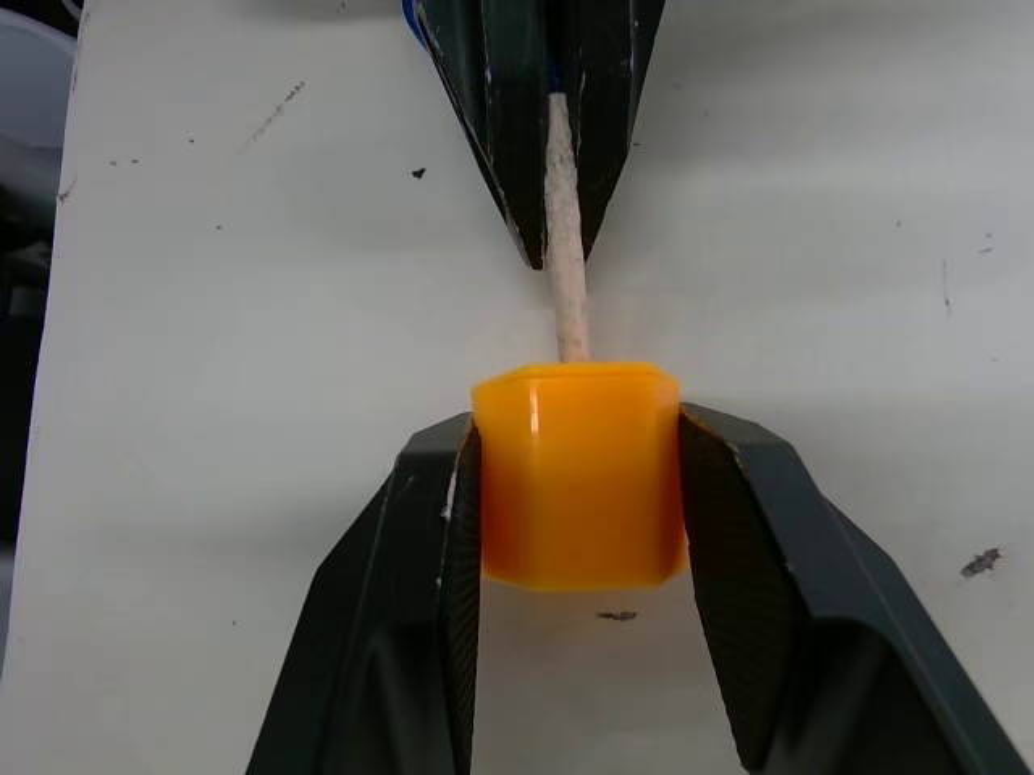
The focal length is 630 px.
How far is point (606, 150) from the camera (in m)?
0.09
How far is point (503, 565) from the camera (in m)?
0.09
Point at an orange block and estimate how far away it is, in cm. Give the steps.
Pixel: (579, 436)
Edges: (573, 363), (586, 589)
Span in the image = sqrt((586 - 573)**2 + (589 - 363)**2) = 226 px
Real span ~ 3.1 cm
Distance from the camera = focal length * real span / span in the image = 630 * 3.1 / 226 = 8.6 cm
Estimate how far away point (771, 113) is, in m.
0.12
